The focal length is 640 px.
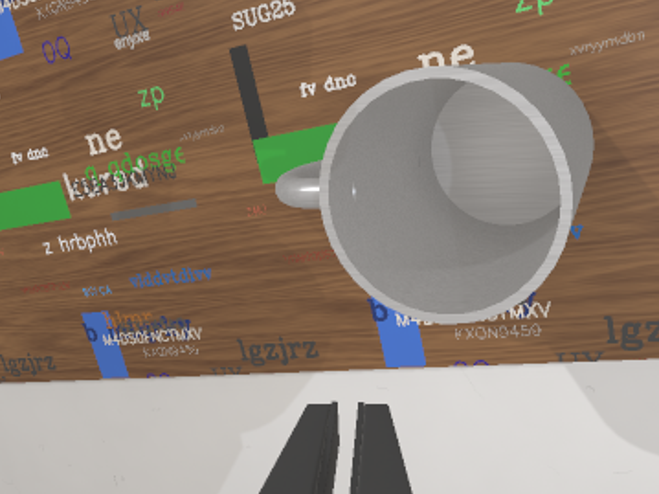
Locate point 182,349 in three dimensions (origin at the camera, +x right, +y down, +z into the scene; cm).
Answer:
(-8.7, 6.1, 38.4)

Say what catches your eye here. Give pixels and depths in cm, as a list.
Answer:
- mug [452,186]: 28.5 cm

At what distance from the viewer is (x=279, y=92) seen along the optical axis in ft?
1.03

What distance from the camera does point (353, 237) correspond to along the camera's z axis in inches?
7.83

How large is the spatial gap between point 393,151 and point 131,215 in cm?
19.3

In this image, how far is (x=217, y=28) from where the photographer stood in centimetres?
31.8

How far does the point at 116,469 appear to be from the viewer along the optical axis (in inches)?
17.46

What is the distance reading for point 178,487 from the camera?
42.3 cm

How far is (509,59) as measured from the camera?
26.4cm

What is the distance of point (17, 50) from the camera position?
37.4 cm

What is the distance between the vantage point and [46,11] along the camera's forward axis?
35.8 centimetres

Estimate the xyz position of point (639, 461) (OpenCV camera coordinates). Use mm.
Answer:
(147, 102, 288)
